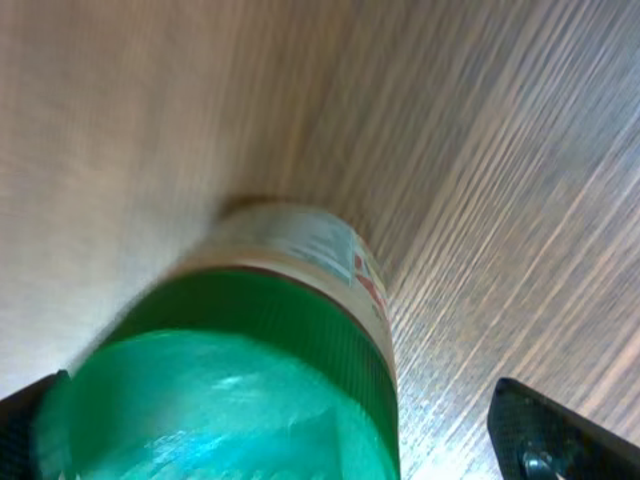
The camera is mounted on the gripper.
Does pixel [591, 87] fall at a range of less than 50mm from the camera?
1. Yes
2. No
2
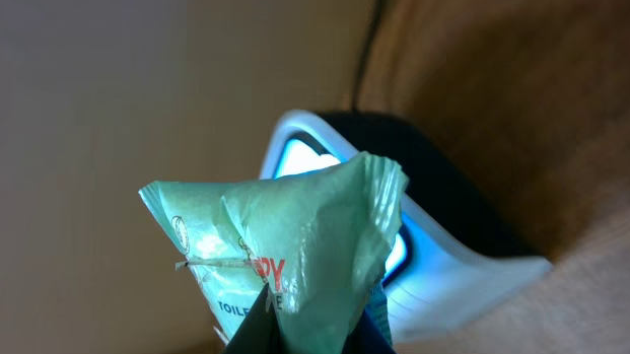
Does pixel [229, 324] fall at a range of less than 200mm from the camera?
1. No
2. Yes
2
